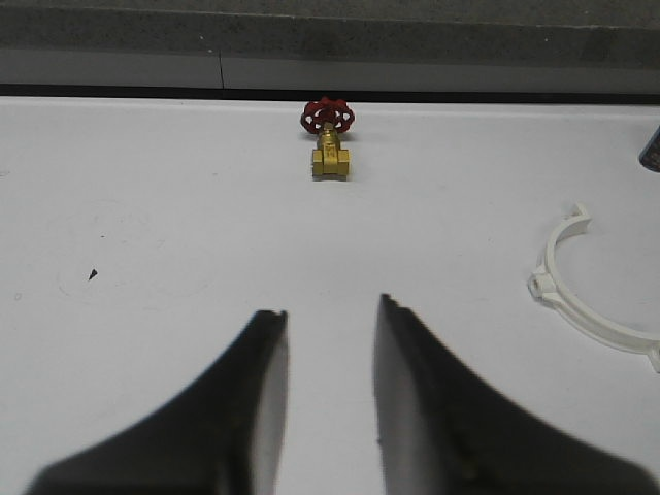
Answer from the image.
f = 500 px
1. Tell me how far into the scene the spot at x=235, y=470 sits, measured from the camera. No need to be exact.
6 cm
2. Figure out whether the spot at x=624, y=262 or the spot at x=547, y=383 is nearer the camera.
the spot at x=547, y=383
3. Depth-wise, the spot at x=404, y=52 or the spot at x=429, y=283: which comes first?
the spot at x=429, y=283
